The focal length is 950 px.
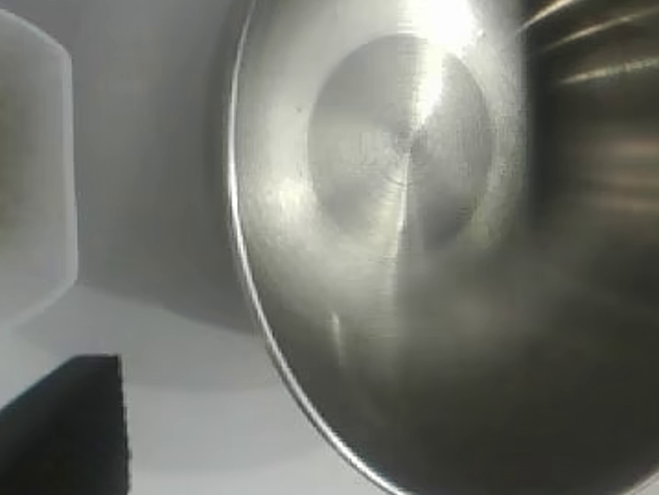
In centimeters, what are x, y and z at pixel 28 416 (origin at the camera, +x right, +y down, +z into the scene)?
(-3.1, 1.7, 10.4)

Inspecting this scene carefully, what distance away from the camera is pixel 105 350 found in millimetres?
314

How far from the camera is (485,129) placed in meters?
0.35

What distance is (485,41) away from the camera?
339 mm

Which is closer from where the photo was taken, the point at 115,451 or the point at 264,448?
the point at 115,451

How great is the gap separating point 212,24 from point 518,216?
0.427 ft

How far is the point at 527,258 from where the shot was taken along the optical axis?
13.63 inches

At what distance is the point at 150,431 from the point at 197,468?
22 mm

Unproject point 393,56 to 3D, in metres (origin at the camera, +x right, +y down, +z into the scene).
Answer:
(0.022, -0.068, 0.334)

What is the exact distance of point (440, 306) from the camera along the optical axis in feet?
1.14

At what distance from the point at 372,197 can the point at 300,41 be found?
2.47 inches

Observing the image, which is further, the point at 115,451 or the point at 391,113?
the point at 391,113

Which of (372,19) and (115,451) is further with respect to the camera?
(372,19)

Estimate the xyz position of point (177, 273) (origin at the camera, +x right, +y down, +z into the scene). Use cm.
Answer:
(-5.0, 0.8, 32.2)

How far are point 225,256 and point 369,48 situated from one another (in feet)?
0.29

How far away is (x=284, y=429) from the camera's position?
34.7cm

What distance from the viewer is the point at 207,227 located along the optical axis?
32.5cm

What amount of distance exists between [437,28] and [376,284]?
0.314ft

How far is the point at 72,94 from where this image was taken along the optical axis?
11.81 inches

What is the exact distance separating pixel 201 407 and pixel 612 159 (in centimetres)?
16.9

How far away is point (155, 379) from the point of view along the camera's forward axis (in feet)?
1.06
